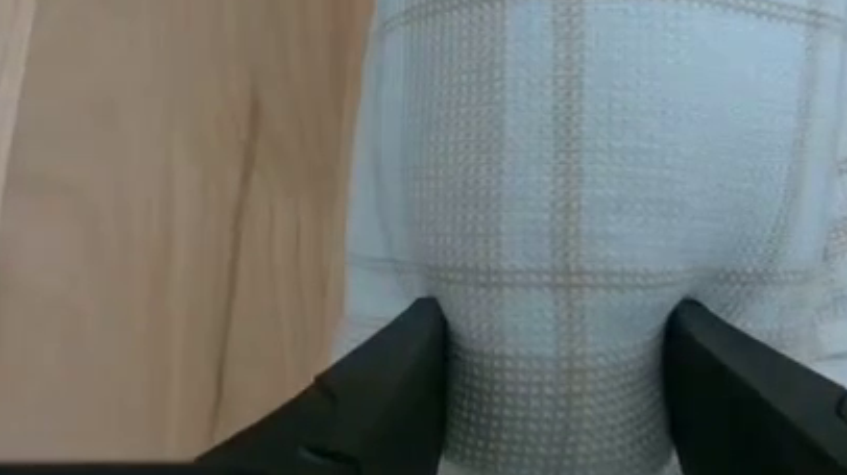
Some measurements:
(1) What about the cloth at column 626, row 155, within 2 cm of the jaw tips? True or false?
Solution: False.
